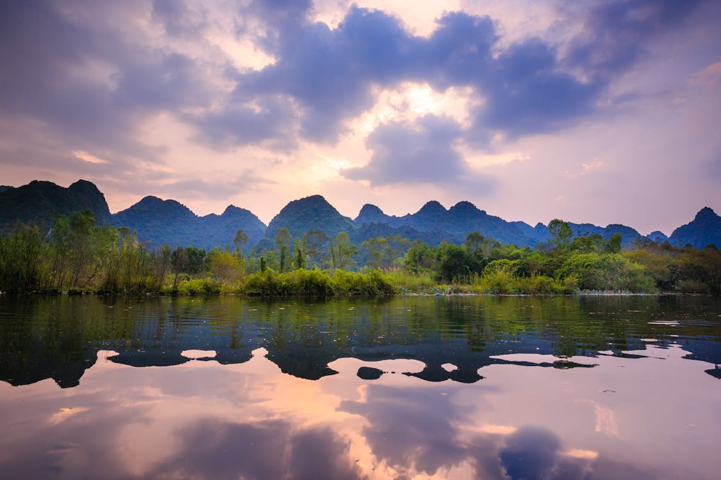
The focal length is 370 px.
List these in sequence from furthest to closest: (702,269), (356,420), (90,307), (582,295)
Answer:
(702,269), (582,295), (90,307), (356,420)

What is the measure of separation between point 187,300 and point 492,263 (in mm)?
37620

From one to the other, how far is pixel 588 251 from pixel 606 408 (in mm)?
66907

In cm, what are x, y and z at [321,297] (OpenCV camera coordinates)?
(-277, 411, 2617)

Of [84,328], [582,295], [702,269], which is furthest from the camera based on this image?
[702,269]

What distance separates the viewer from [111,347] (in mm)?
6332

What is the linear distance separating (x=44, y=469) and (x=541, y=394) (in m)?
4.39

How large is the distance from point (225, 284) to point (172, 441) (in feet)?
95.6

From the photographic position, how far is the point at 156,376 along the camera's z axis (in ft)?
15.5

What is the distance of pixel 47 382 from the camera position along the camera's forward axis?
425 cm

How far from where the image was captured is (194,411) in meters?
3.49

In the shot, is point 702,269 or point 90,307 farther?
point 702,269

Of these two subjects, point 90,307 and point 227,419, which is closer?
point 227,419

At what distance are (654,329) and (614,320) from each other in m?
2.47

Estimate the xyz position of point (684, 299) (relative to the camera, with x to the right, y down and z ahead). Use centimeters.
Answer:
(2618, 479, 2986)

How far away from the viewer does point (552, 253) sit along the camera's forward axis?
178 feet

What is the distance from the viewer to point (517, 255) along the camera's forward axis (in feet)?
212

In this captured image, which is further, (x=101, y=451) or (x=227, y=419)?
(x=227, y=419)

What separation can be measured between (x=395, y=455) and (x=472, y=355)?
3.87 meters

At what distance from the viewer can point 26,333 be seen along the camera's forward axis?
7.43 m

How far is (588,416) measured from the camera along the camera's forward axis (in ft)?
11.3

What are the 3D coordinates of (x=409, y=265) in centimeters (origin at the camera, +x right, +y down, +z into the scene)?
(788, 415, 5897)

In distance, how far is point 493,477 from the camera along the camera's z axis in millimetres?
2379
